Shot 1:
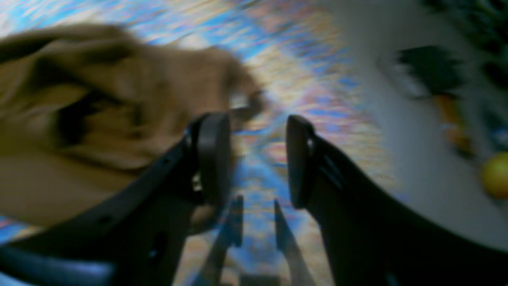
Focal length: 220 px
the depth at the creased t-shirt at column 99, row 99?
~18.2 centimeters.
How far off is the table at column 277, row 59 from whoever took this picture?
~32.7 centimeters.
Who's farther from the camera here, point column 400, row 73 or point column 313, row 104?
Point column 400, row 73.
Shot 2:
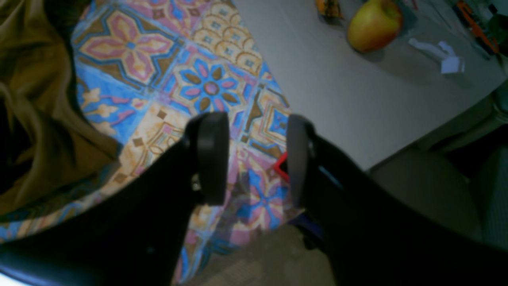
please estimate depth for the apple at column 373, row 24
~31.2 centimeters.
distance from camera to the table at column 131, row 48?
~21.7 centimeters.
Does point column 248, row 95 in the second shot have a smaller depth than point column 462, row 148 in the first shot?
Yes.
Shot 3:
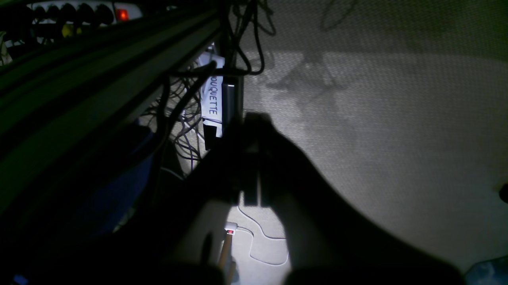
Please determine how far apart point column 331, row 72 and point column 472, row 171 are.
~61.5 centimeters.
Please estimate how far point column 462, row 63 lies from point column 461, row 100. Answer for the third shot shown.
~11.0 centimeters.
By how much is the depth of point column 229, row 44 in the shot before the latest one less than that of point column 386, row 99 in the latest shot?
36.1 centimeters.
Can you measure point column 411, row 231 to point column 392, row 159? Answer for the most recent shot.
~41.1 centimeters.
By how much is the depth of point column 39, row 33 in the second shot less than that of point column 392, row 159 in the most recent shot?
54.8 centimeters.
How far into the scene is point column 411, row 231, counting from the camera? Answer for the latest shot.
~90.7 centimeters.
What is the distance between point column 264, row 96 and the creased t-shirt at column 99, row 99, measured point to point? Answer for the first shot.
~18.0 centimeters.
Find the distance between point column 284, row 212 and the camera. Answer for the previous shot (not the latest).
~21.1 centimeters.
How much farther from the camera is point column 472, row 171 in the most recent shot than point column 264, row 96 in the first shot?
43.9 centimeters.
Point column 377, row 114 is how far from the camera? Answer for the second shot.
~31.8 centimeters.
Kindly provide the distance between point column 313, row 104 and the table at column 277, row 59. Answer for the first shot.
~8.7 centimeters.
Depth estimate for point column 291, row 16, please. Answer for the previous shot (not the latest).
~32.8 centimeters.
